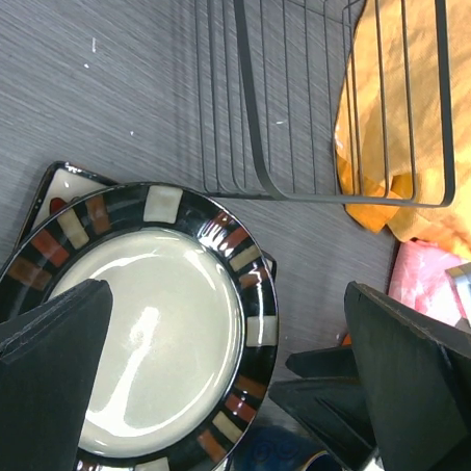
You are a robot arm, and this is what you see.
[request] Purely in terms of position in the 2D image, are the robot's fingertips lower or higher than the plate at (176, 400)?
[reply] higher
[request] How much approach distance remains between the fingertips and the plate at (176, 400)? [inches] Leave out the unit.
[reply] 1.0
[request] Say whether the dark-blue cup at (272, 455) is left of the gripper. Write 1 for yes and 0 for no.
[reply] 0
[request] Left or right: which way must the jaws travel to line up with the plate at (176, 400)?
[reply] left
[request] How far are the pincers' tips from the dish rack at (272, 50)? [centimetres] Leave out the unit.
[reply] 33.2
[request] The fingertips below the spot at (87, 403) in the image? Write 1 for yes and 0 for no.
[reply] 0
